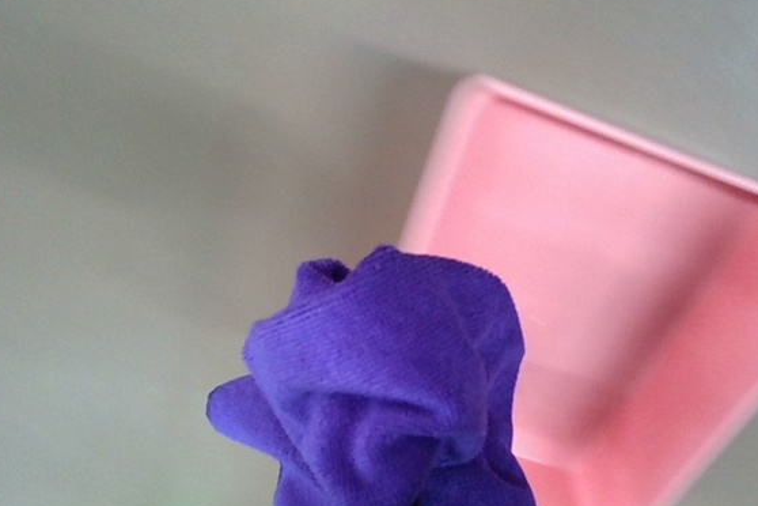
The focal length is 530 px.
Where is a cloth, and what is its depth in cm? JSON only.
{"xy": [378, 388], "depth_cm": 13.7}
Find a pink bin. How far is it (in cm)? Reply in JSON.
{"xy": [673, 284], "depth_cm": 40.3}
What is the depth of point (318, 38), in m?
0.329
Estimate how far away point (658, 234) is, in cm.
38.3
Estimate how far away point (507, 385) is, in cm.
18.0
